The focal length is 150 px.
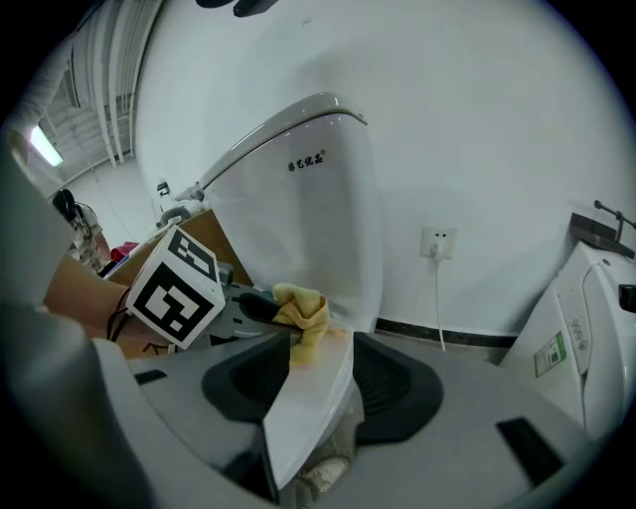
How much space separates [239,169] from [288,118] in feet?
0.380

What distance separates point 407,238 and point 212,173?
46.4 centimetres

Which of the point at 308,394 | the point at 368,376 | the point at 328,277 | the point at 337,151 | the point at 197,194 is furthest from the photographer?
the point at 197,194

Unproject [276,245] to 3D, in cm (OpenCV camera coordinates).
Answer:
(-7.7, -2.2, 25.8)

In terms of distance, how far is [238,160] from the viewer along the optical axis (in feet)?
0.614

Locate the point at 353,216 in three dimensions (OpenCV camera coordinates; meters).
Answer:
(0.038, -0.048, 0.168)

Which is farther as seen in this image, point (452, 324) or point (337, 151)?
point (452, 324)

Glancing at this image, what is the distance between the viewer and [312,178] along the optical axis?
6.24 inches

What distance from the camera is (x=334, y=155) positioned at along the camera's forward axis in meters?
0.135

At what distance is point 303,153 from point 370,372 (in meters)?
0.200

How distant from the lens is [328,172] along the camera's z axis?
0.148 m

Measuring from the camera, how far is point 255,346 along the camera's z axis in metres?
0.064

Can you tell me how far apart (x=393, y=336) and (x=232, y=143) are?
1.005 m

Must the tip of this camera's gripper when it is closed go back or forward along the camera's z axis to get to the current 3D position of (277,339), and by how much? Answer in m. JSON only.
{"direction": "back", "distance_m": 0.024}

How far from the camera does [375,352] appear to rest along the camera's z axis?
0.225 ft

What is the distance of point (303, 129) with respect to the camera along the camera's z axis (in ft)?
0.423

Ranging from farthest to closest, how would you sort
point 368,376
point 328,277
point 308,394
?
1. point 328,277
2. point 308,394
3. point 368,376

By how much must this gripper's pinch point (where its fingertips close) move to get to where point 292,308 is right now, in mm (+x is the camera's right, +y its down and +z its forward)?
(-30, 16, 86)

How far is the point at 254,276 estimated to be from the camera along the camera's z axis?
397mm

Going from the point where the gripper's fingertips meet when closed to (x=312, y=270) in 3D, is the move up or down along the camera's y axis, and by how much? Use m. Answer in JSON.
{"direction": "up", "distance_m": 0.030}

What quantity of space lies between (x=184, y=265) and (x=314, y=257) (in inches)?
6.60

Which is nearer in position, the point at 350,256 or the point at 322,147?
the point at 322,147

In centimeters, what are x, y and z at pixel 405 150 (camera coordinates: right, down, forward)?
(17.8, -22.2, 24.8)

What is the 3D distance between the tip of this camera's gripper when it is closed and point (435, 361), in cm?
8.3

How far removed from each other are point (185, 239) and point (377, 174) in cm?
36.7

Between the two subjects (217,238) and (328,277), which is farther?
(217,238)

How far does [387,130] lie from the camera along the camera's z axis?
241mm
